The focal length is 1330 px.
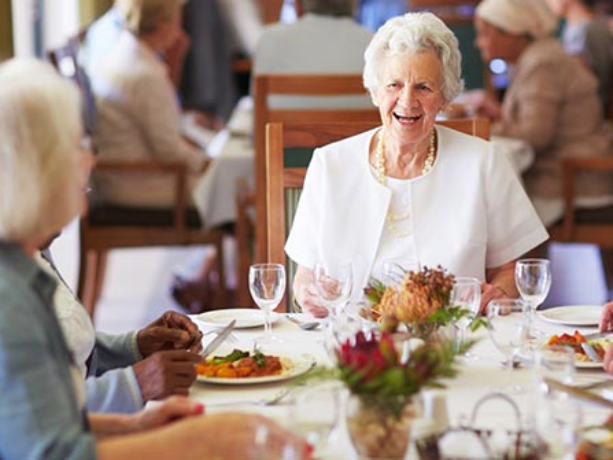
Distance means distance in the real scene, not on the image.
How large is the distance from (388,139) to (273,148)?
13.1 inches

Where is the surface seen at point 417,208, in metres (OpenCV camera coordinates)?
(0.25, -0.05, 3.05)

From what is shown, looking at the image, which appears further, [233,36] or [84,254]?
[233,36]

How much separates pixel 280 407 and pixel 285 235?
3.79 feet

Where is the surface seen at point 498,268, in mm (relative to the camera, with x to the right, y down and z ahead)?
(450, 90, 3107)

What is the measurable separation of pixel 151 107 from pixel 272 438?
365 cm

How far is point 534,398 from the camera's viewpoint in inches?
75.4

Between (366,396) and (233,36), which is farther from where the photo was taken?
(233,36)

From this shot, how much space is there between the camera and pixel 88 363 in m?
2.56

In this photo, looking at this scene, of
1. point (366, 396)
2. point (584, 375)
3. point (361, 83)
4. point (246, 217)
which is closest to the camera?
point (366, 396)

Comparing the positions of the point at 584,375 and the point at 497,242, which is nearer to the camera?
the point at 584,375

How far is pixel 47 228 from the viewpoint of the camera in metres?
1.70

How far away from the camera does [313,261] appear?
3046mm

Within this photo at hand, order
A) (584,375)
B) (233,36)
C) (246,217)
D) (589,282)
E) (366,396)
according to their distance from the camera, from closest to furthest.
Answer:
(366,396), (584,375), (246,217), (589,282), (233,36)

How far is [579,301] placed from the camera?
19.3ft

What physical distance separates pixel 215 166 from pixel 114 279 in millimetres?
1772

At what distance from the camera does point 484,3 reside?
5.67 m

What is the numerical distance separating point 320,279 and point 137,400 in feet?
1.55

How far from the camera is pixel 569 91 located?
5291 mm

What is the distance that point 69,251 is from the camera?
6454 millimetres

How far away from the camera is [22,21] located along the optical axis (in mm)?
5970

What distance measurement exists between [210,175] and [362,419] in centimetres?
350

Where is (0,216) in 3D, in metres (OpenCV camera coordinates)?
(-0.38, -0.02, 1.65)
